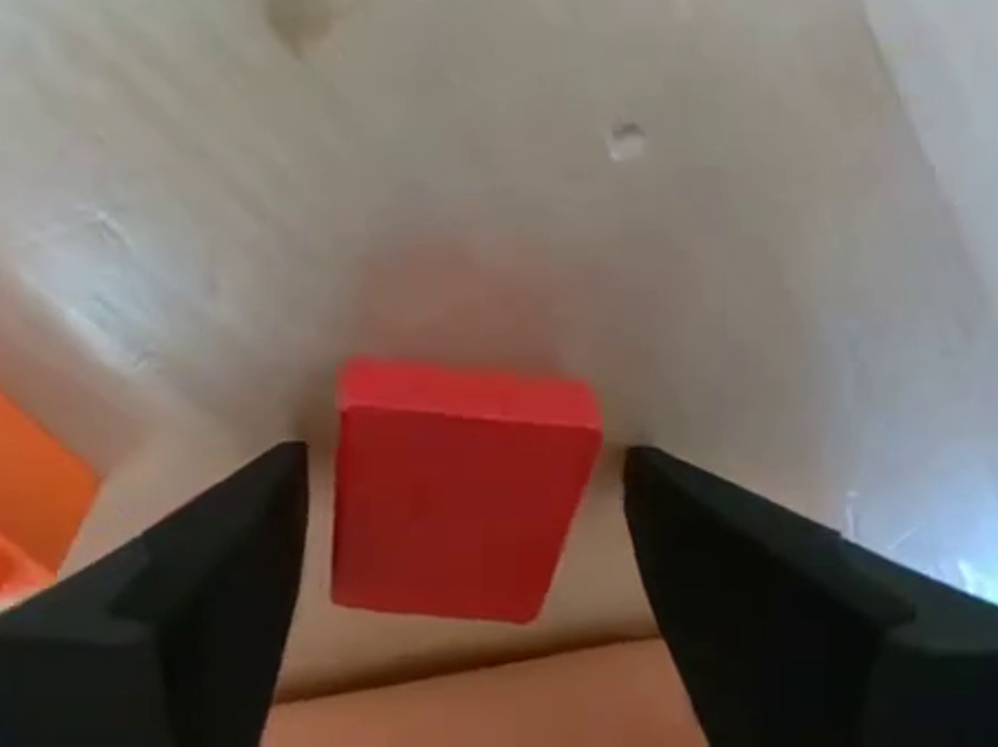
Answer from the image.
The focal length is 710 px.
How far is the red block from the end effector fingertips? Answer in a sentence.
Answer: Distance from the claw tips to the red block is estimated at 0.9 inches.
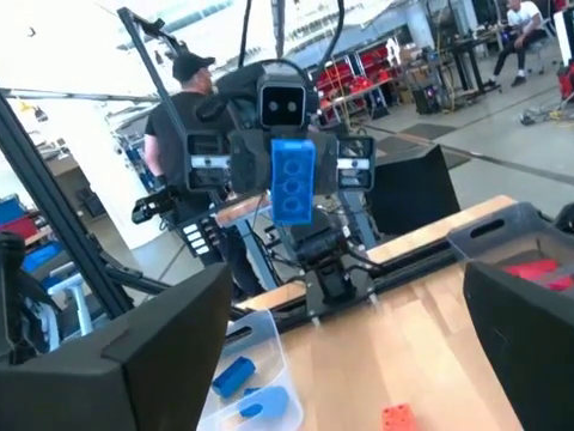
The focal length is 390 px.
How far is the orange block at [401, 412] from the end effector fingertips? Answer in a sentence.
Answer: Distance from the claw tips to the orange block at [401, 412] is estimated at 14.9 inches.
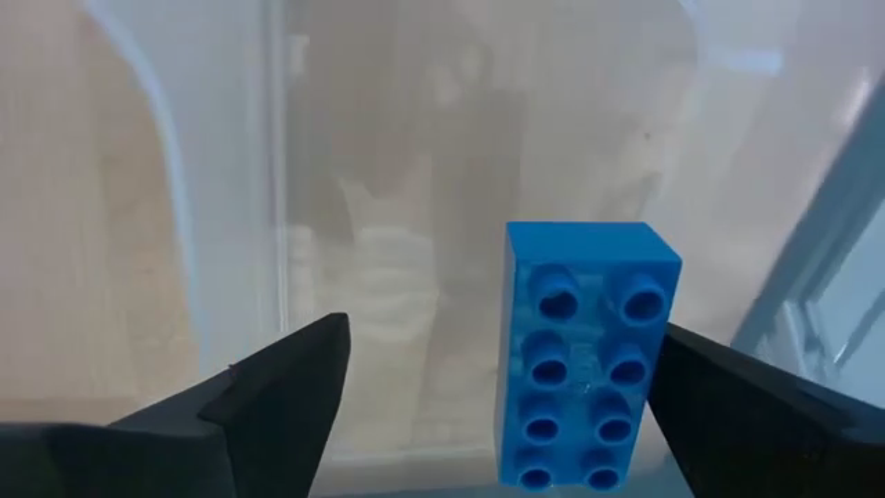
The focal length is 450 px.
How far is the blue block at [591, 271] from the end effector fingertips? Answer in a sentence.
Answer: Distance from the claw tips to the blue block is estimated at 1.6 inches.
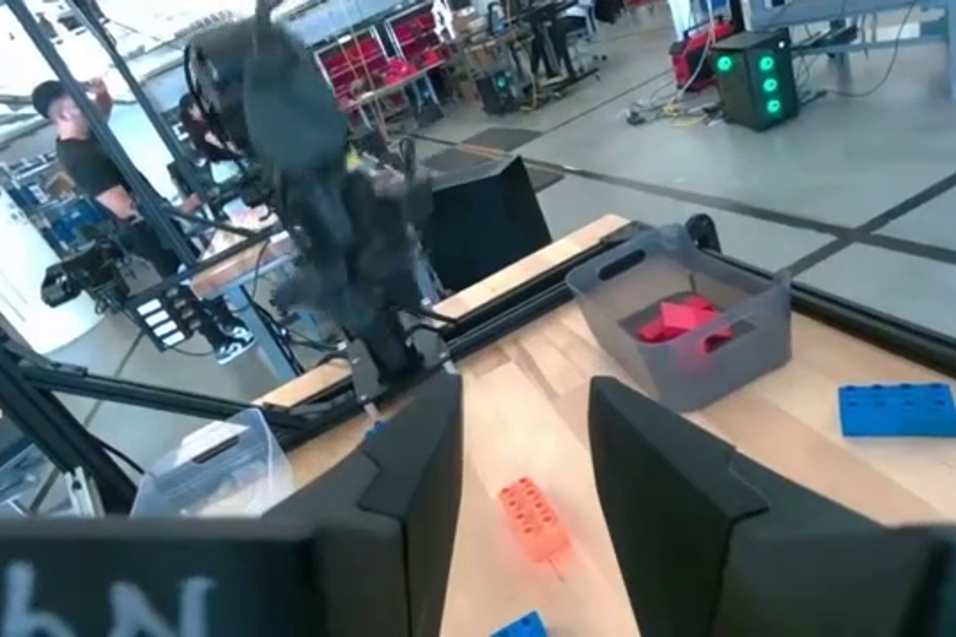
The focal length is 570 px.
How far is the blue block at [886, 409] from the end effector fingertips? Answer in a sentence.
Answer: Distance from the claw tips to the blue block at [886, 409] is estimated at 15.6 inches.
